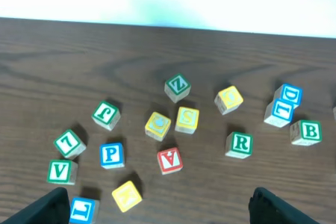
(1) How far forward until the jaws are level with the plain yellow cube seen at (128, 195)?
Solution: 17.1 cm.
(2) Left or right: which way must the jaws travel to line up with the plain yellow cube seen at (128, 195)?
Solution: Left.
